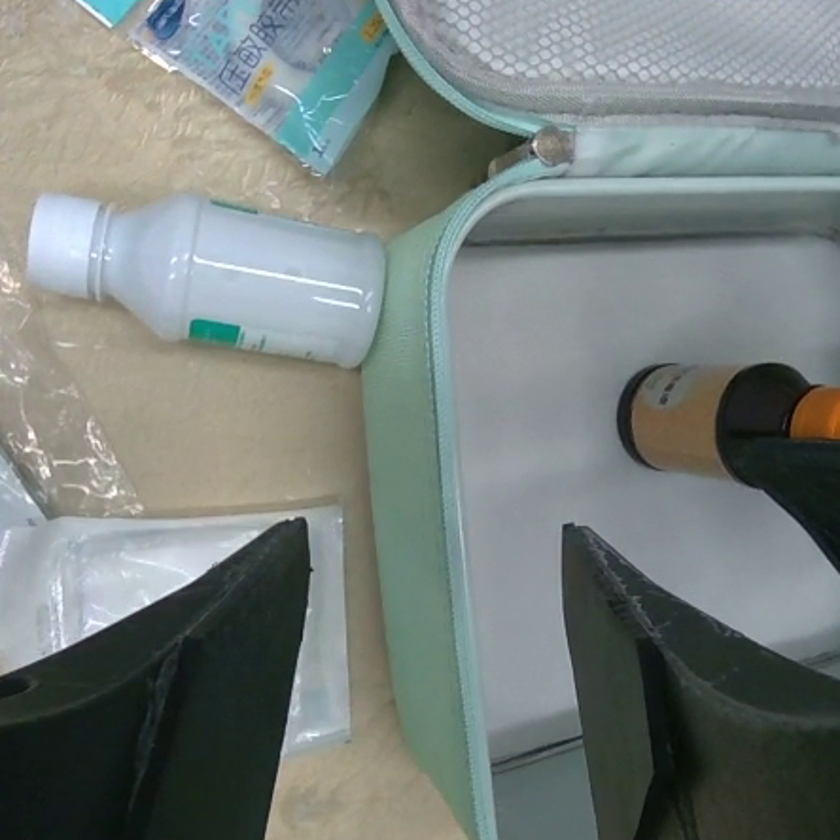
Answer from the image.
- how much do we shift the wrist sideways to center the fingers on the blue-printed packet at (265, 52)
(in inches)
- 2.3 inches left
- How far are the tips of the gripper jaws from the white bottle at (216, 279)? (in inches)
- About 4.4 inches
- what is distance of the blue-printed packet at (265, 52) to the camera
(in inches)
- About 9.5 inches
